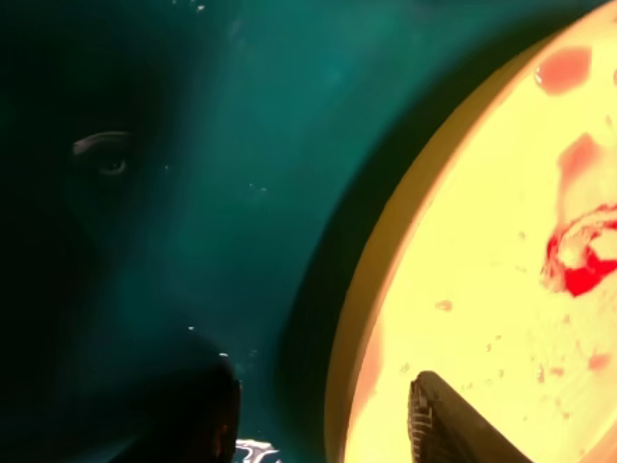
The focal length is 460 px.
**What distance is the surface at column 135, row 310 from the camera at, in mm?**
The surface at column 135, row 310 sits about 80 mm away.

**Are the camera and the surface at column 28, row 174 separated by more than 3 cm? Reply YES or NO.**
YES

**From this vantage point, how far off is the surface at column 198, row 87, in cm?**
Maybe 7.3 cm.

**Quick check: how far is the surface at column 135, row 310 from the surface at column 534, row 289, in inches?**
Roughly 4.1 in.

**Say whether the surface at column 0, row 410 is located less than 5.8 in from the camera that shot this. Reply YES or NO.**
YES

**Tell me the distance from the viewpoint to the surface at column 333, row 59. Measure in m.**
It's 0.081 m away.

